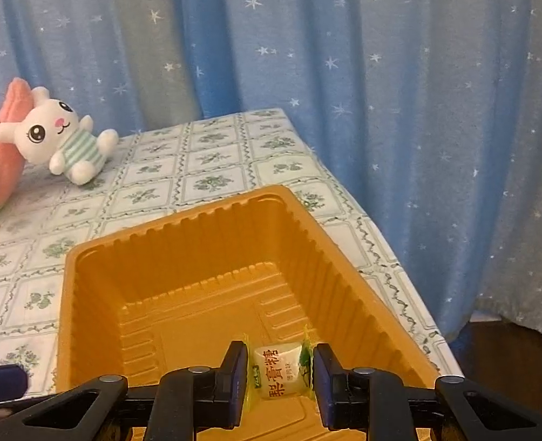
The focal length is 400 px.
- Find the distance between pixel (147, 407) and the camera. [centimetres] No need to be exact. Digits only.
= 8
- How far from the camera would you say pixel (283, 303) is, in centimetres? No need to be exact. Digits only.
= 34
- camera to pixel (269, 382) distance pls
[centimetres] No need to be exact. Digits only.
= 13
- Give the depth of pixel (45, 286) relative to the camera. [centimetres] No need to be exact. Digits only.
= 39
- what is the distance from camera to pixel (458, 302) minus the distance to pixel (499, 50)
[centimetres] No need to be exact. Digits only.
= 34
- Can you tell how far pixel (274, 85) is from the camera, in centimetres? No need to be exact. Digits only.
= 78
